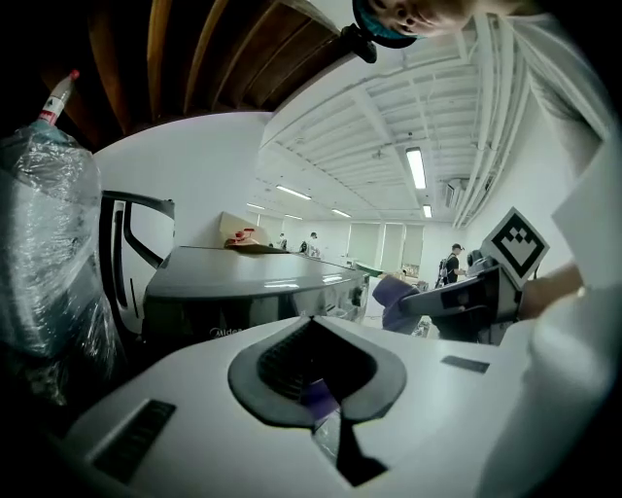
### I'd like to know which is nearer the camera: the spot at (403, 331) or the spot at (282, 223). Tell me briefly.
The spot at (403, 331) sits closer.

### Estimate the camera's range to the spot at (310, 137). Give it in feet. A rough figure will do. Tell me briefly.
Looks like 7 ft.

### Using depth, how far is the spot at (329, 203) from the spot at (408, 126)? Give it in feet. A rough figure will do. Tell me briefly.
Best guess: 12 ft.

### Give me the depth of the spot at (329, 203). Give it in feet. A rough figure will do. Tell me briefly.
16 ft, roughly.

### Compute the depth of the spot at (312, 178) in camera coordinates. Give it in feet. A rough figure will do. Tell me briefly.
The depth is 11 ft.

